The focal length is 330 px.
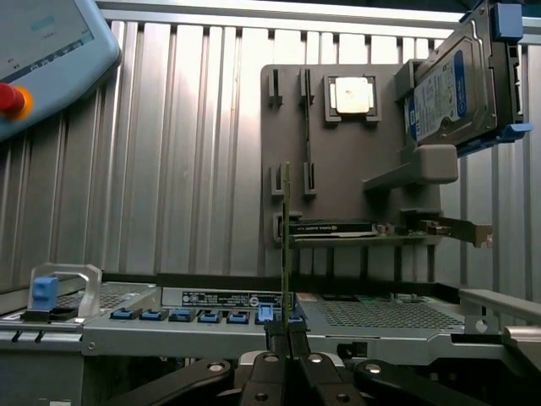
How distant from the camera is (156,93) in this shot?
395mm

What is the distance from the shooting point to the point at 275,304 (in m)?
0.363

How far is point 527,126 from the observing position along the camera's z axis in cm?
23.3

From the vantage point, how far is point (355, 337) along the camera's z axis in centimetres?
21.6

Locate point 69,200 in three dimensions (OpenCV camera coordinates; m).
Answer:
(-0.230, -0.007, 0.380)

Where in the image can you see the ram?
(286, 241)

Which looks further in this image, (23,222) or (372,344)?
(23,222)

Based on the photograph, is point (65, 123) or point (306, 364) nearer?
point (306, 364)

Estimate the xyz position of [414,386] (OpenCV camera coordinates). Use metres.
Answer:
(0.040, 0.050, 0.092)

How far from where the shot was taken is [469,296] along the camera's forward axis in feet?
1.035

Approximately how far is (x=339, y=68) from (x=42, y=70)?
330 mm

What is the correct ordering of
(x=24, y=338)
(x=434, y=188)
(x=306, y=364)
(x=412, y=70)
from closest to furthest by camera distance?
(x=306, y=364), (x=24, y=338), (x=412, y=70), (x=434, y=188)

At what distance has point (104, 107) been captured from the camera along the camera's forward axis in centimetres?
39.1

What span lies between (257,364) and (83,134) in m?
0.379

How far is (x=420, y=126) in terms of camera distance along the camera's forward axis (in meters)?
0.350

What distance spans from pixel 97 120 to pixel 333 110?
10.86 inches

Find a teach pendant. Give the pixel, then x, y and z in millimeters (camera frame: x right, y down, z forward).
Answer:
(46, 59), at (-243, -161, 359)

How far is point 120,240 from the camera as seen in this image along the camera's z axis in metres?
0.380

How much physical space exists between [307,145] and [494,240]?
9.99 inches
